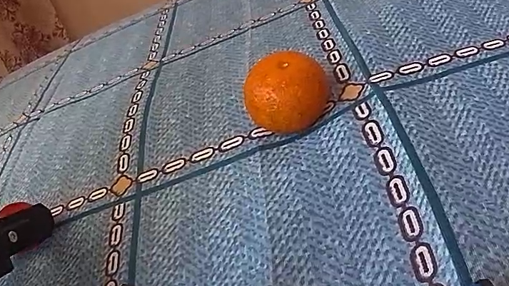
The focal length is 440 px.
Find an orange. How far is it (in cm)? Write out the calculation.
Pixel: (287, 83)
Edges: (248, 73), (324, 110)
Size in pixels = √((324 - 248)² + (110 - 73)²) = 85 px
Actual size ≈ 3.8 cm
Distance from the camera = focal length · actual size / size in pixels = 440 · 3.8 / 85 = 19.7 cm
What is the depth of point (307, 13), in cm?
28.5
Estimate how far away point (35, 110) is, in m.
0.319
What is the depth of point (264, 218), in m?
0.171
